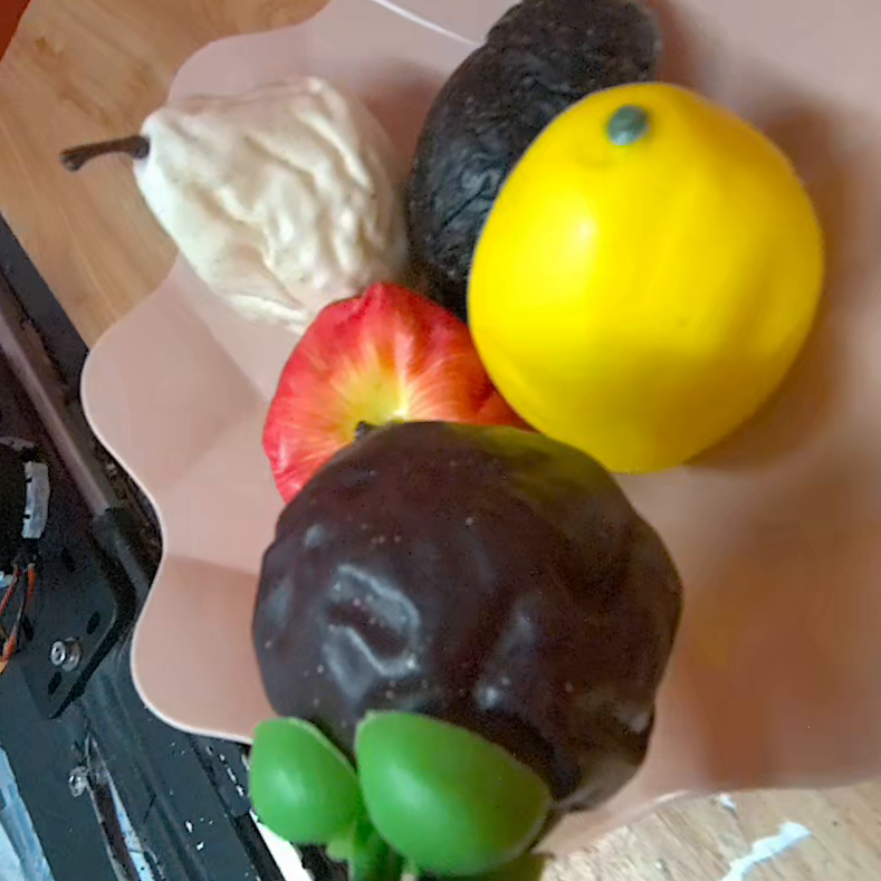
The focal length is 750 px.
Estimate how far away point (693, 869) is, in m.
0.186
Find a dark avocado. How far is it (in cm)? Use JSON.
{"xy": [573, 44], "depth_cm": 17.3}
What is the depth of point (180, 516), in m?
0.241
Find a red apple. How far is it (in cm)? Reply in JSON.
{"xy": [386, 364], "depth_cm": 17.8}
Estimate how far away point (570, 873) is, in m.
0.203
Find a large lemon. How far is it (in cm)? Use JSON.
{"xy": [647, 262], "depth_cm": 12.9}
